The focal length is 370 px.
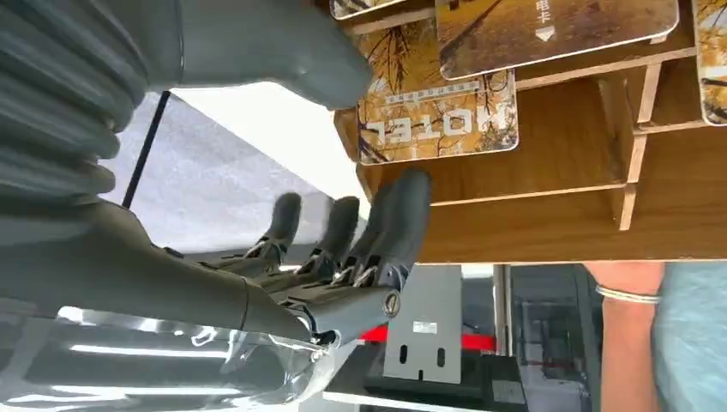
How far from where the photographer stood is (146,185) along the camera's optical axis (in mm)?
2480

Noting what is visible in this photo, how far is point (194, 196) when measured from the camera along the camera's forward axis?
8.473 feet

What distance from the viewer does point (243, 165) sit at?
2081 mm

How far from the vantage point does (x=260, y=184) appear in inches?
90.73

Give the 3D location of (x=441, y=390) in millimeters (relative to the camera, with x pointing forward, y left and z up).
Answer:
(946, -196, -464)

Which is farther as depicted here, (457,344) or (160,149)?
(160,149)

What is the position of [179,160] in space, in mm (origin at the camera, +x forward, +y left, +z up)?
(2093, 1048, 277)

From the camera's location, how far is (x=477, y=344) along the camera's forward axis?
1272mm

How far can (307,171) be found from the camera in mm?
423

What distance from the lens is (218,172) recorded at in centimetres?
218.7

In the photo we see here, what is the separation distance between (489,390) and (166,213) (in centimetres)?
280.7

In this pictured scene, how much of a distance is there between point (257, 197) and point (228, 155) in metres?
0.549

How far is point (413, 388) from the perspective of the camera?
3.170 ft

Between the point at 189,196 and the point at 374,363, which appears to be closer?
the point at 374,363

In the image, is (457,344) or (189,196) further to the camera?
(189,196)

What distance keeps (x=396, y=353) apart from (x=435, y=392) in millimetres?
140

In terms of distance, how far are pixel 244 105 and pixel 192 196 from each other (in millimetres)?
2520

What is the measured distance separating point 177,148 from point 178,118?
0.308 m

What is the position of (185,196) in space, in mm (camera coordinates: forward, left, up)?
(2597, 1257, 84)

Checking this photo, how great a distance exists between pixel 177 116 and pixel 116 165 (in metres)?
0.837

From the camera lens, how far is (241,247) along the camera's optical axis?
3762 mm
